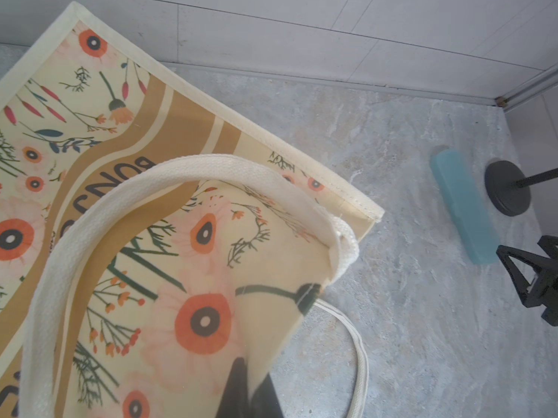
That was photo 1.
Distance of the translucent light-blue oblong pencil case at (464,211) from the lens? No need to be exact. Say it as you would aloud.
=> Five hundred thirty-four millimetres
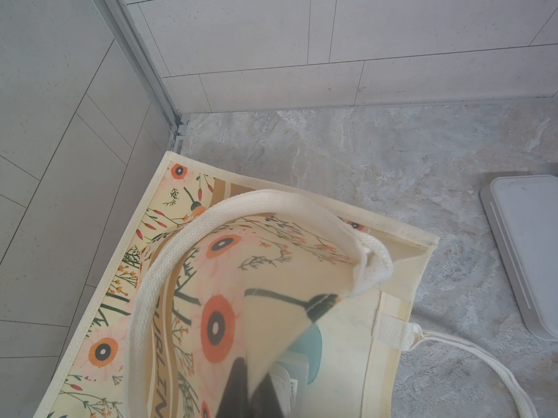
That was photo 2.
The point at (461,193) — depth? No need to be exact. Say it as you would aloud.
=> Four hundred twenty-two millimetres
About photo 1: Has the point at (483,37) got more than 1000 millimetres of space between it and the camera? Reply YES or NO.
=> NO
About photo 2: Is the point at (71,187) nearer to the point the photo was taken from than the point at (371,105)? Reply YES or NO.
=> YES
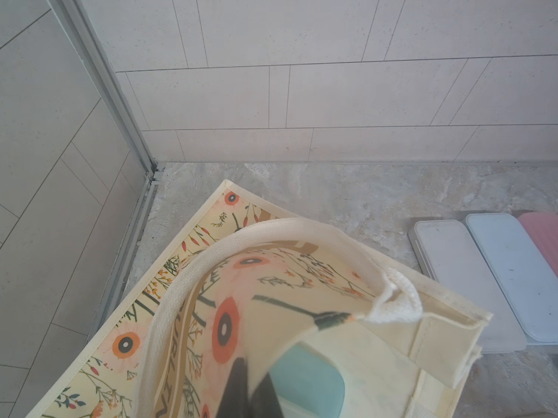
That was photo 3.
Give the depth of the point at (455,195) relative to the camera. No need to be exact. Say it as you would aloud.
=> Five hundred forty-nine millimetres
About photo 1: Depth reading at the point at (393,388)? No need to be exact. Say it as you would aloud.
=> Three hundred eighty-eight millimetres
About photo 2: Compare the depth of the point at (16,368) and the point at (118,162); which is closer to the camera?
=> The point at (16,368)
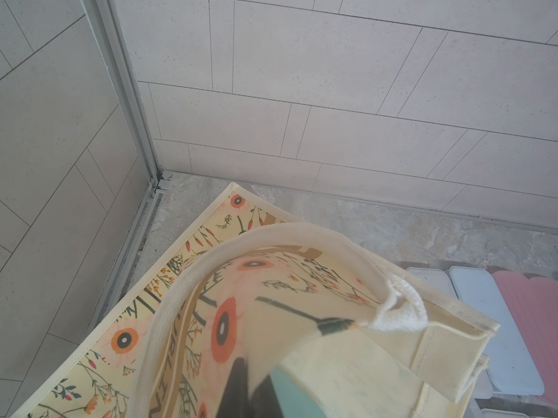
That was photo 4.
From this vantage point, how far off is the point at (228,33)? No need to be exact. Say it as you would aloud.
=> Three hundred eighty-five millimetres
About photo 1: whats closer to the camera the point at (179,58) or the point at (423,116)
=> The point at (179,58)
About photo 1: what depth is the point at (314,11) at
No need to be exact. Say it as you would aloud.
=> Three hundred seventy-one millimetres
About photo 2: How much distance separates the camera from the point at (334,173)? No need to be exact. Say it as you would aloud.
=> Four hundred fifty-one millimetres
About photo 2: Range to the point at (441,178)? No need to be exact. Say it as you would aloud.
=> Four hundred thirty-five millimetres
